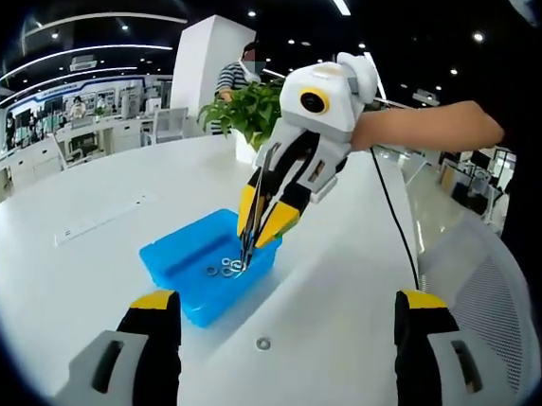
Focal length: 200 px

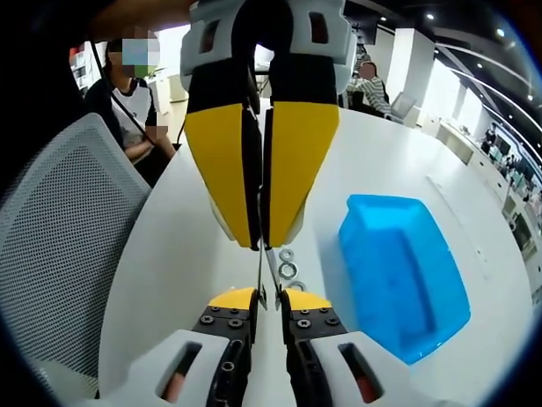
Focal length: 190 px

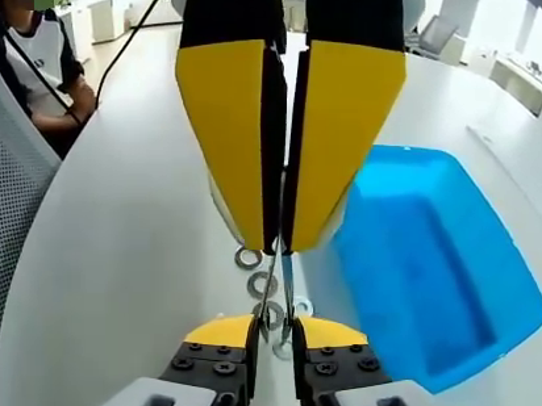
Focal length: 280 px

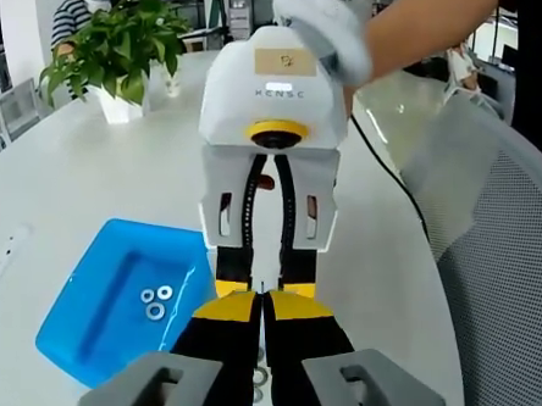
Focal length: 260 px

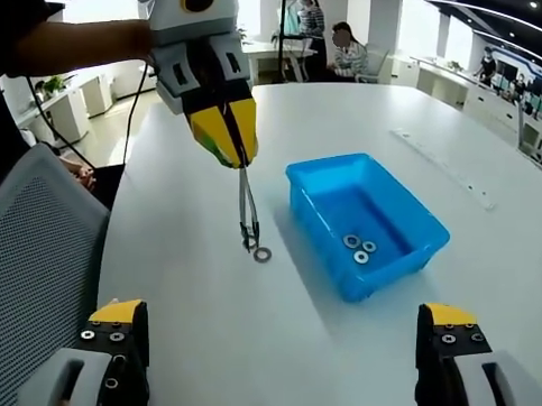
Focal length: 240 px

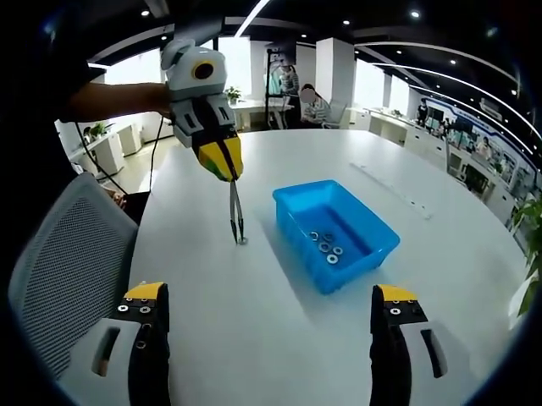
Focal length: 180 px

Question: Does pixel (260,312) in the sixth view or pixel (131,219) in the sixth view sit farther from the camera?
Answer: pixel (131,219) in the sixth view

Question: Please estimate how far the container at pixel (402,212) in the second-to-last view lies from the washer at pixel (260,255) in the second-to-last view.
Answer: about 17.1 cm

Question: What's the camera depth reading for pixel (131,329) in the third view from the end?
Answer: about 19.9 cm

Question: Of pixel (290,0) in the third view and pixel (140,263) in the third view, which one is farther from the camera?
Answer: pixel (290,0) in the third view

